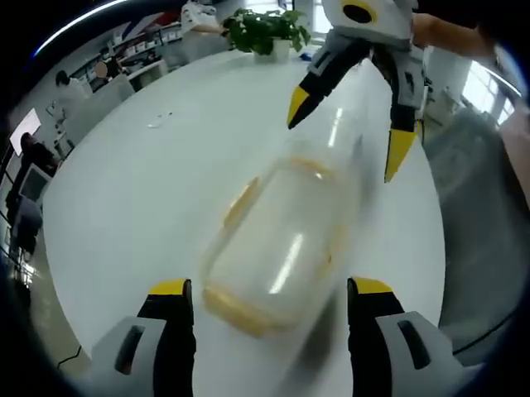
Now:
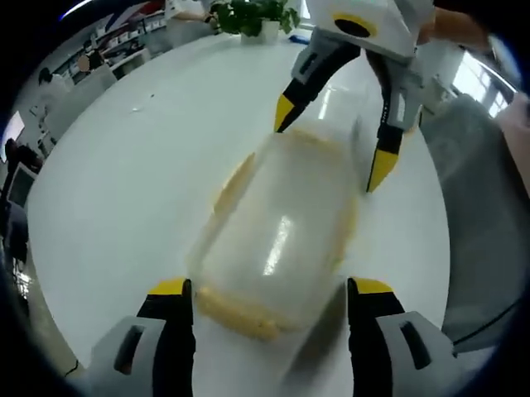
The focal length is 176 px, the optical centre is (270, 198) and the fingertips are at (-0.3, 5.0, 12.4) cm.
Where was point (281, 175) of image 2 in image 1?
[289, 193]
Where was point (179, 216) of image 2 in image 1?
[192, 227]
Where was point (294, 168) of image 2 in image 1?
[300, 186]
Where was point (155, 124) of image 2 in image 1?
[172, 139]
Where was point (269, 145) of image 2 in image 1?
[278, 165]
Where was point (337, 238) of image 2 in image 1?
[338, 241]
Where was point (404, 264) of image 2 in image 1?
[399, 270]
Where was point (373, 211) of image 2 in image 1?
[372, 219]
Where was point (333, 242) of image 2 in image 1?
[334, 245]
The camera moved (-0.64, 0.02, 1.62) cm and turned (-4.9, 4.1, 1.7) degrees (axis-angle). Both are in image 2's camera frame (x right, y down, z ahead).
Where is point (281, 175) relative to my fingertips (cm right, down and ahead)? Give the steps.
Match in image 1: (289, 193)
Lens distortion: small
With the camera's turn undone = (289, 193) rotated by (4.9, -4.1, -1.7) degrees = (276, 178)
Shift in x = 276 - 281 = -5 px, too small to triangulate
Depth: about 17.4 cm
Right of the camera = (x - centre x) * depth / focal length = (281 - 270) * 17.4 / 176 = 1.1 cm
Down from the camera = (y - centre y) * depth / focal length = (175 - 198) * 17.4 / 176 = -2.3 cm
Offset = (right, down, depth) - fingertips = (1.1, -2.3, 17.4) - (-0.3, 5.0, 12.4) = (1.4, -7.3, 5.0) cm
Between the fingers? no
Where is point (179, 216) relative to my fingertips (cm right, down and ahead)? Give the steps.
Match in image 1: (192, 227)
Lens distortion: small
With the camera's turn undone = (192, 227) rotated by (4.9, -4.1, -1.7) degrees = (178, 215)
Shift in x = 178 - 179 = -1 px, too small to triangulate
Depth: about 14.9 cm
Right of the camera: about -8.6 cm
Down from the camera: about 1.7 cm
Offset = (right, down, depth) - fingertips = (-8.6, 1.7, 14.9) - (-0.3, 5.0, 12.4) = (-8.3, -3.3, 2.5) cm
Between the fingers? no
